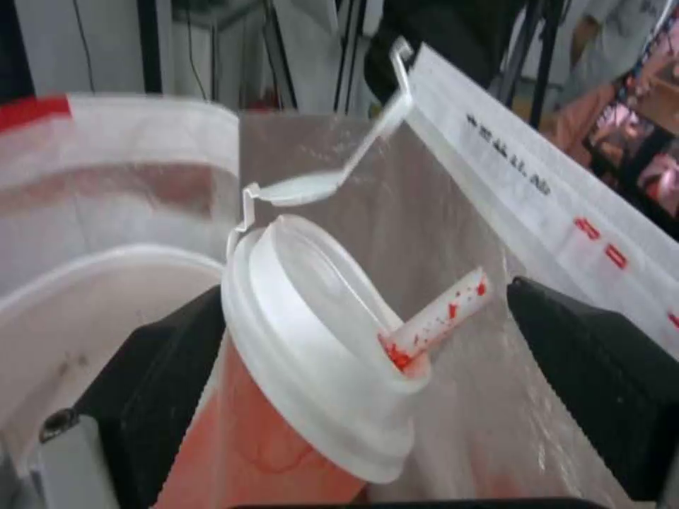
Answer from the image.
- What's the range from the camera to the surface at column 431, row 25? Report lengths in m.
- 0.752 meters.
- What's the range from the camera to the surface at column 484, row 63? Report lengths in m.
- 0.774 meters.
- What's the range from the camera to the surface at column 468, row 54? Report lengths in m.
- 0.769 meters.
